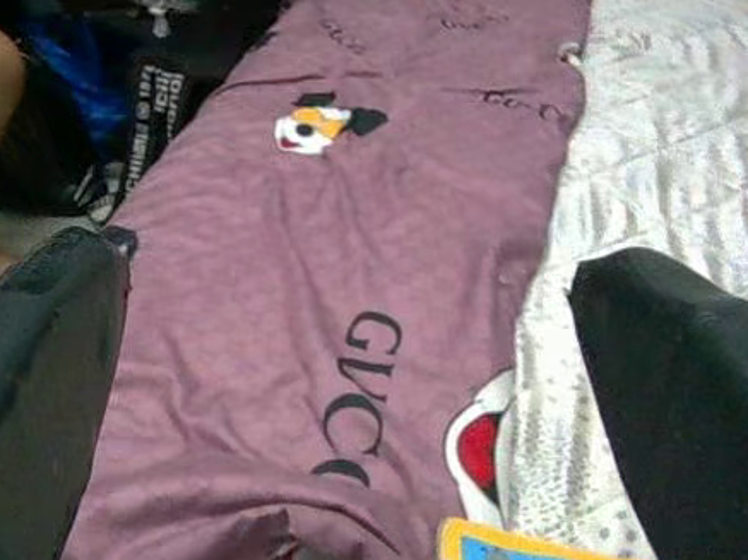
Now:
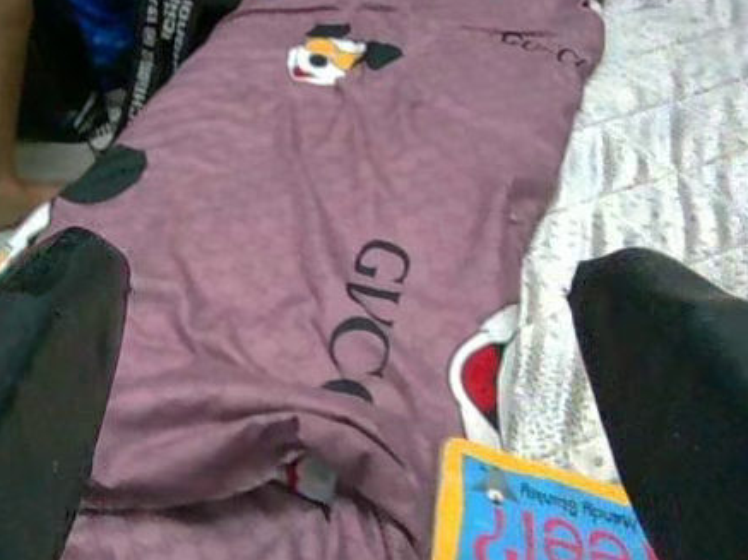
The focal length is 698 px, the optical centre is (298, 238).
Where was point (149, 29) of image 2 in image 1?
[143, 103]
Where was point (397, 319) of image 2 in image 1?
[390, 393]
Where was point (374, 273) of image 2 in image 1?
[365, 345]
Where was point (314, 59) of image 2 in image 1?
[300, 128]
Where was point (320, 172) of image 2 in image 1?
[310, 243]
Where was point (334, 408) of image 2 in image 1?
[325, 496]
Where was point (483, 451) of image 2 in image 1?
[483, 530]
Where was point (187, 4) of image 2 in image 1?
[178, 78]
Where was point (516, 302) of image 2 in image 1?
[510, 367]
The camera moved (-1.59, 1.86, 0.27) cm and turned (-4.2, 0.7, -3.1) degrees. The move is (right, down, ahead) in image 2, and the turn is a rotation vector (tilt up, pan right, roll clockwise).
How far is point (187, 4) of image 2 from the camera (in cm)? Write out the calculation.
In image 1: (178, 78)
Lens distortion: small
Without the rotation = (178, 78) rotated by (4.2, -0.7, 3.1) degrees = (177, 16)
Parallax in y = 16 − 4 = 12 px
Pixels from centre = 16 − 238 = -222 px
Depth = (focal length × move down − pixels from centre × move ahead) ÷ parallax = (698 × 1.86 − (-222) × 0.27) ÷ 12 = (1298.28 − (-59.94)) ÷ 12 = 1358.22 ÷ 12 = 113.2 cm
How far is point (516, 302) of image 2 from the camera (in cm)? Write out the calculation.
In image 1: (510, 367)
Lens distortion: small
Without the rotation = (510, 367) rotated by (4.2, -0.7, 3.1) degrees = (493, 325)
Parallax in x = 493 − 516 = -23 px
Pixels from centre = 493 − 298 = 195 px
Depth = (focal length × move right − pixels from centre × move ahead) ÷ parallax = (698 × (-1.59) − 195 × 0.27) ÷ (-23) = (-1109.82 − 52.65) ÷ (-23) = -1162.47 ÷ (-23) = 50.5 cm
